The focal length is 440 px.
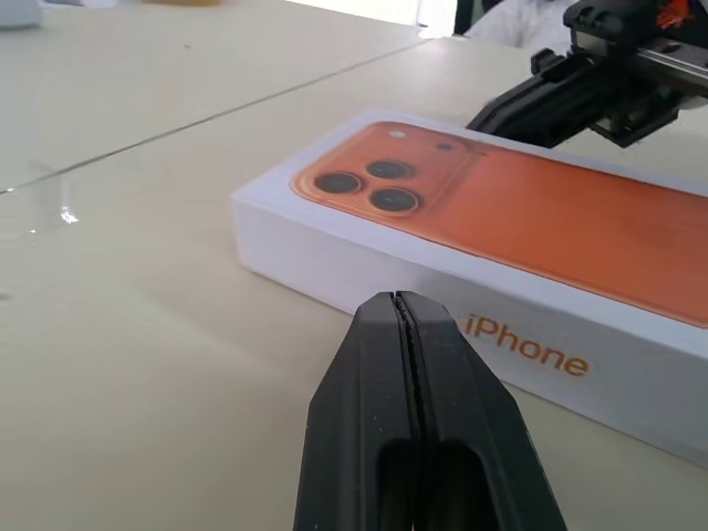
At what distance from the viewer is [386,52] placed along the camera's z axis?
474 mm

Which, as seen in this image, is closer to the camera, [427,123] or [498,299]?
[498,299]

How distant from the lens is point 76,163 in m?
0.201

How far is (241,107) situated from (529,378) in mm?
243

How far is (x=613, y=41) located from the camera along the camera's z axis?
170mm

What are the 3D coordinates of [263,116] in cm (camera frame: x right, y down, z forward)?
(-5.6, -9.4, 27.2)

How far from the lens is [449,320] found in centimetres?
8.0

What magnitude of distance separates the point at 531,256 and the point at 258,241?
8.0 centimetres

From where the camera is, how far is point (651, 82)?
17.5cm

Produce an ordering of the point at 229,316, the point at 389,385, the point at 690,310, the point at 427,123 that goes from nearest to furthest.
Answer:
the point at 389,385 → the point at 690,310 → the point at 229,316 → the point at 427,123

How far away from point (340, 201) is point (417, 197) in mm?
24

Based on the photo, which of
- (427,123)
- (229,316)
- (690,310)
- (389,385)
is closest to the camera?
(389,385)

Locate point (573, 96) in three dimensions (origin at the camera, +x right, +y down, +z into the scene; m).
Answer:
(0.090, -0.071, 0.179)

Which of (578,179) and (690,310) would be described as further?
(578,179)

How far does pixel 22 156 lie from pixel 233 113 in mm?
115

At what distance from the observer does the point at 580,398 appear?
0.366 feet

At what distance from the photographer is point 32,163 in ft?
0.645

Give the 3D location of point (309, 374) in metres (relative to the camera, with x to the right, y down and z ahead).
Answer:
(-0.012, 0.029, 0.117)

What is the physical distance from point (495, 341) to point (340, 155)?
8.4 cm

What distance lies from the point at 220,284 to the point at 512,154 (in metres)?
0.116

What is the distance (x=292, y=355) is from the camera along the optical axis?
122 mm

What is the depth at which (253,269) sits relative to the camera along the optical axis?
0.146 metres

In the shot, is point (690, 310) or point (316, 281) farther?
point (316, 281)
